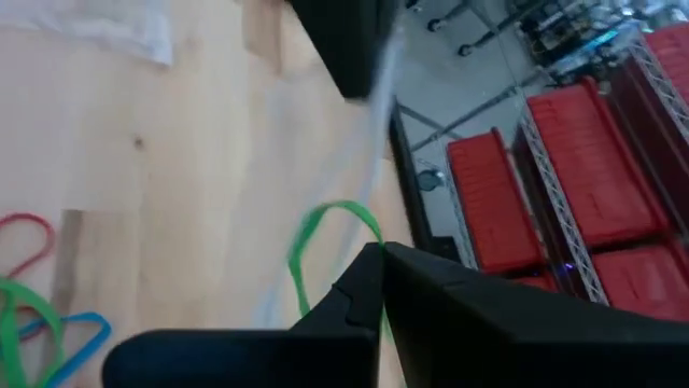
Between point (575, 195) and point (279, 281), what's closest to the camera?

Point (279, 281)

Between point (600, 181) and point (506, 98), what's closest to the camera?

Point (600, 181)

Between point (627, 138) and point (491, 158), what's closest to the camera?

Point (627, 138)

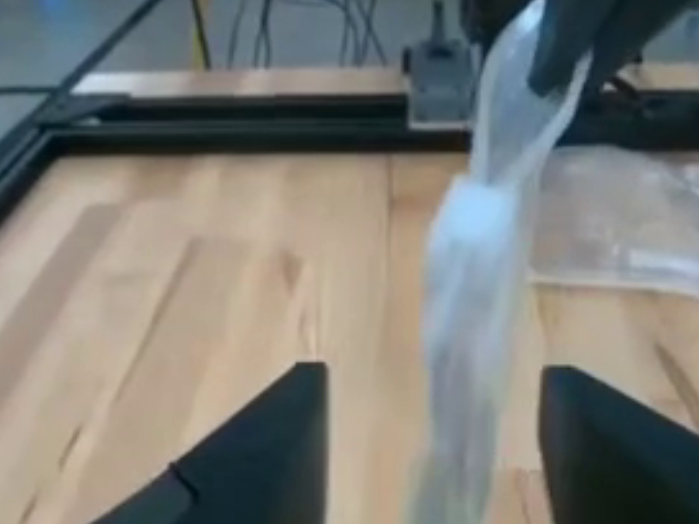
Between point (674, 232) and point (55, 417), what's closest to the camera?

Point (55, 417)

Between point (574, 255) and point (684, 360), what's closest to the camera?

Point (684, 360)

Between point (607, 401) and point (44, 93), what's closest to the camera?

Point (607, 401)

